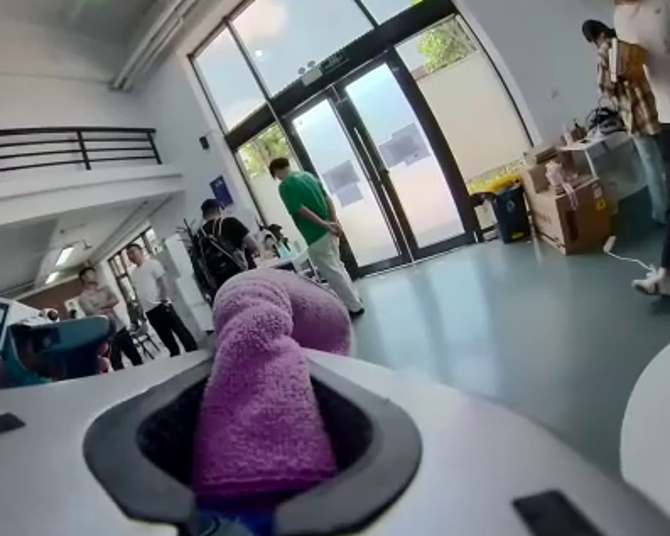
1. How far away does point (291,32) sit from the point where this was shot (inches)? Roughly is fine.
94in
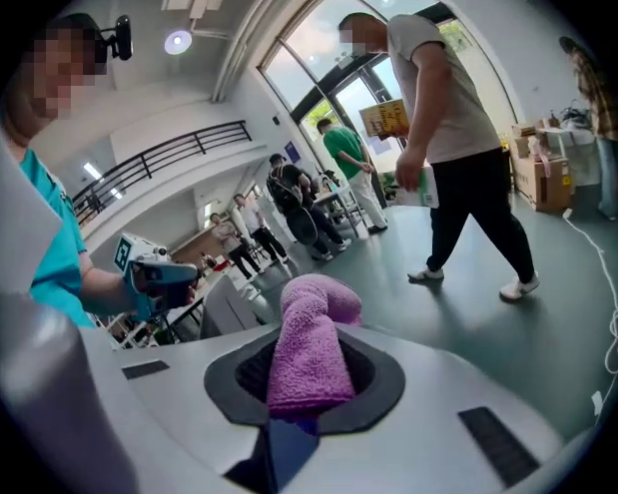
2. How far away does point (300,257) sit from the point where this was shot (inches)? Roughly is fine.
106in
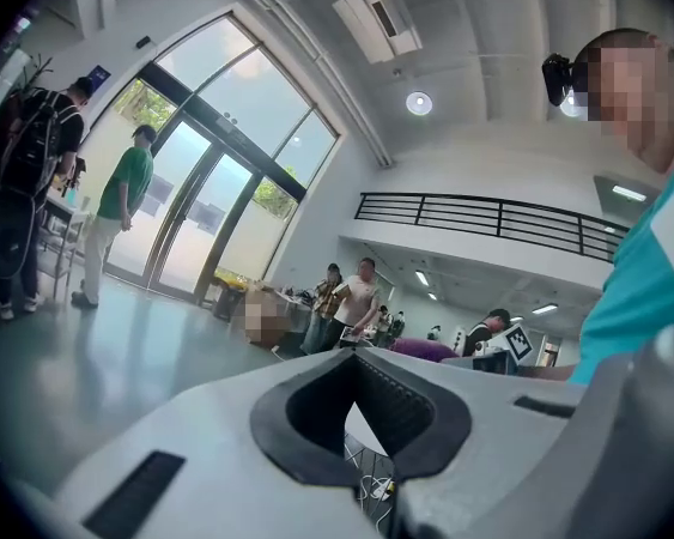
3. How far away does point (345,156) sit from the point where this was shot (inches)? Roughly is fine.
139in
